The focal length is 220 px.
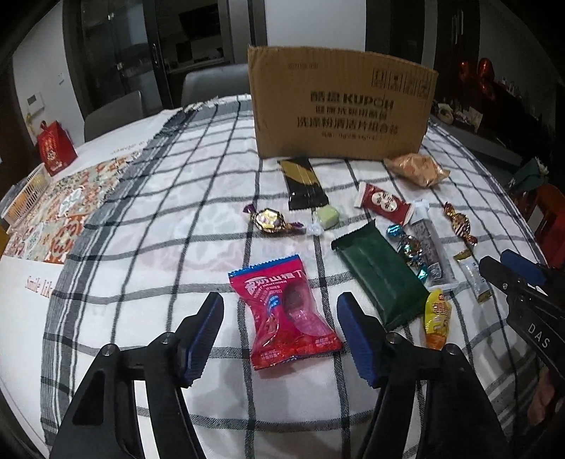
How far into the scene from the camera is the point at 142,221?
0.22 m

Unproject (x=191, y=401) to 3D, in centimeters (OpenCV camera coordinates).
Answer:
(-6.0, 11.1, 10.9)

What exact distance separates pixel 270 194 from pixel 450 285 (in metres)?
0.20

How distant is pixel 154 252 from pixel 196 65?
3434 mm

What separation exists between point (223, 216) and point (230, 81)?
1.970ft

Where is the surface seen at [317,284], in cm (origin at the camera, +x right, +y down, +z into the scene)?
(3.0, 3.5, 16.5)

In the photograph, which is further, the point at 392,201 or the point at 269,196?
the point at 269,196

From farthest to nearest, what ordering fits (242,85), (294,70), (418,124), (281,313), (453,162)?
(242,85)
(453,162)
(418,124)
(294,70)
(281,313)

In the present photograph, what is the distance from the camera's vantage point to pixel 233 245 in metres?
0.19

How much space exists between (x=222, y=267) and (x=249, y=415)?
11.9cm

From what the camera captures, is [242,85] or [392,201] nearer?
[392,201]

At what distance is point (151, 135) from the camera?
1.357 ft

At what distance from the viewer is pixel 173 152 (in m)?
0.33

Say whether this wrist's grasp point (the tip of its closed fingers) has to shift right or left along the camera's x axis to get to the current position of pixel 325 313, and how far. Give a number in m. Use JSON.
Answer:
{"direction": "right", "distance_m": 0.033}

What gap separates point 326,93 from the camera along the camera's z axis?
0.657 feet

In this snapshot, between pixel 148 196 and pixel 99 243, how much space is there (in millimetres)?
94

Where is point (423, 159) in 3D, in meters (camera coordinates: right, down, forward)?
(0.181, -0.102, 0.217)

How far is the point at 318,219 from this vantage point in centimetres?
19.4

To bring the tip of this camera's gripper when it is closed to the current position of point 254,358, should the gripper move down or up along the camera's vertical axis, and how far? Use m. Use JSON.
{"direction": "down", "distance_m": 0.035}

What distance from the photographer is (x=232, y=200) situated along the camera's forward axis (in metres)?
0.23

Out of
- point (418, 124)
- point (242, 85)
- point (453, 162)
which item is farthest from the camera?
point (242, 85)

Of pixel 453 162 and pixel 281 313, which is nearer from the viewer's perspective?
pixel 281 313

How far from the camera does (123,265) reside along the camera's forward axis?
0.18 meters

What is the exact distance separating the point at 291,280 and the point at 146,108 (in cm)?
83.3

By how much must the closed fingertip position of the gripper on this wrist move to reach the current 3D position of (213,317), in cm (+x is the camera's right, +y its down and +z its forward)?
(-3.3, 0.4, -3.0)

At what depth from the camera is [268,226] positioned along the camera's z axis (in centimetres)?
18.8

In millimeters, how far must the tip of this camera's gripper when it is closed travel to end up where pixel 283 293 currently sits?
7
